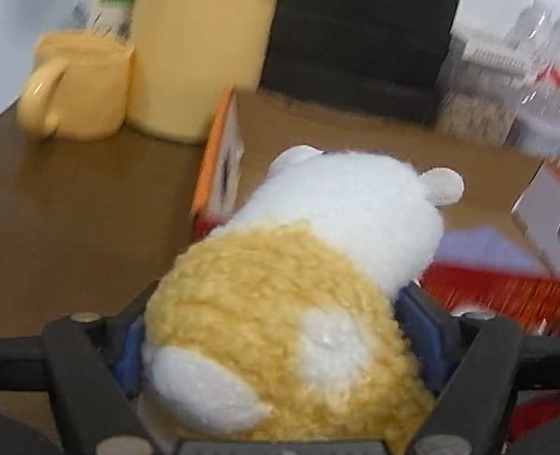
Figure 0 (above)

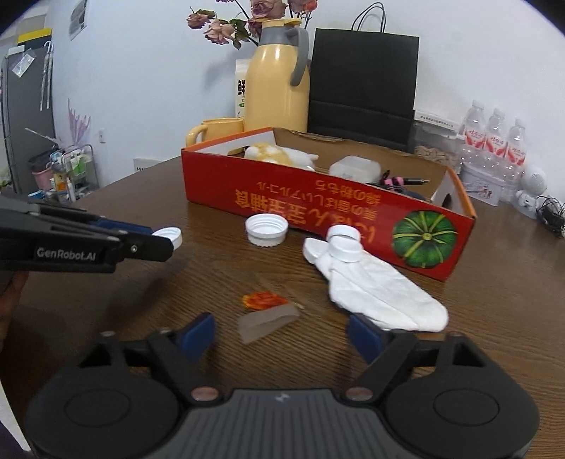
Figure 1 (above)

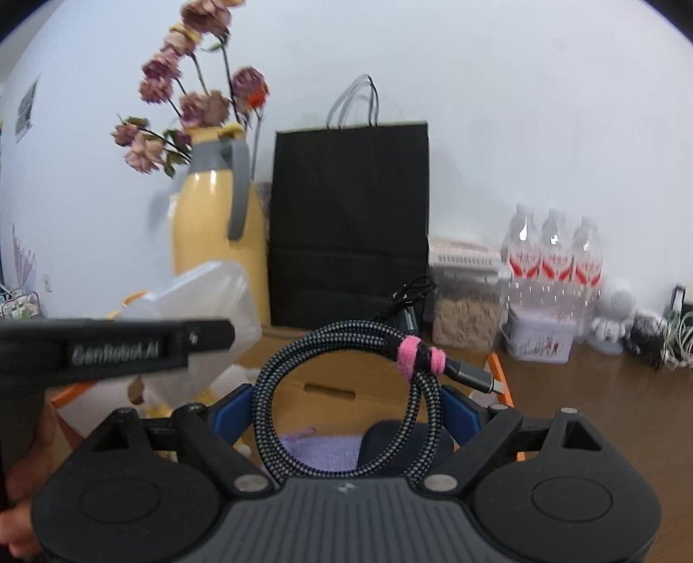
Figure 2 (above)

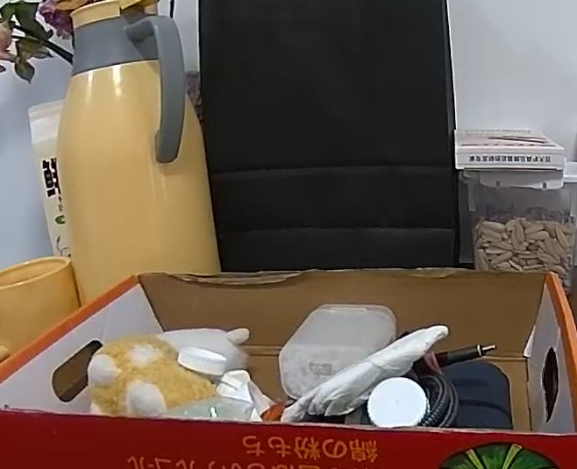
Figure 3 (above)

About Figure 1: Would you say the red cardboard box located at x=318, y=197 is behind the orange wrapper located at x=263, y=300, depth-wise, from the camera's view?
yes
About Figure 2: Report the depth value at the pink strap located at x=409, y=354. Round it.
about 0.13 m
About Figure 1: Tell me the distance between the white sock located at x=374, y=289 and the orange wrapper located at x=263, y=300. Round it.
about 0.08 m
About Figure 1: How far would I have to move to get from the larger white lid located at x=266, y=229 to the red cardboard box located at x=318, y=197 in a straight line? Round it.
about 0.06 m
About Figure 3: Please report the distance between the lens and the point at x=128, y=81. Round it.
about 0.55 m
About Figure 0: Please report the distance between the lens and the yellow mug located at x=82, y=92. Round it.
about 0.45 m
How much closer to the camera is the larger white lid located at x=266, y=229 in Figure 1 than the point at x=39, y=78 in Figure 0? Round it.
0.16 m
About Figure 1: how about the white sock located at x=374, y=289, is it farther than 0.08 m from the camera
yes
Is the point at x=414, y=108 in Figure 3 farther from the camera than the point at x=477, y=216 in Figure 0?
yes
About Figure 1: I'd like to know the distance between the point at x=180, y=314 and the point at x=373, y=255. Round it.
about 0.17 m
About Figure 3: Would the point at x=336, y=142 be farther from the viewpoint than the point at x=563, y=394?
yes
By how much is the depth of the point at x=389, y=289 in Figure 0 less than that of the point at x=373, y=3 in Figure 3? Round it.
0.47 m
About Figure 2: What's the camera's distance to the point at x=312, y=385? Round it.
about 0.35 m
